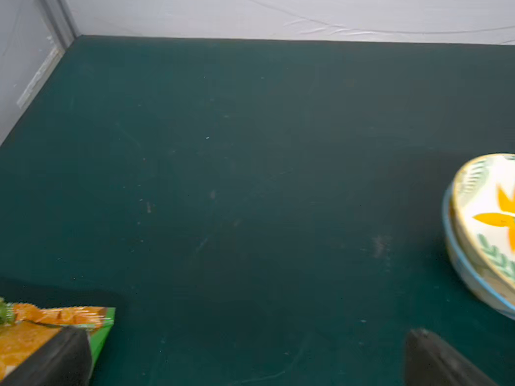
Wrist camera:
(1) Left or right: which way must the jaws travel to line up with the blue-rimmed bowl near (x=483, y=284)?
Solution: Right
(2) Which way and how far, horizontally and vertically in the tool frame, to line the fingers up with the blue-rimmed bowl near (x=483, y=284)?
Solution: Right by 0.150 m, then down by 0.071 m
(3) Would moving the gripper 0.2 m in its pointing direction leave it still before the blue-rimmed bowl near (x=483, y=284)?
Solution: No
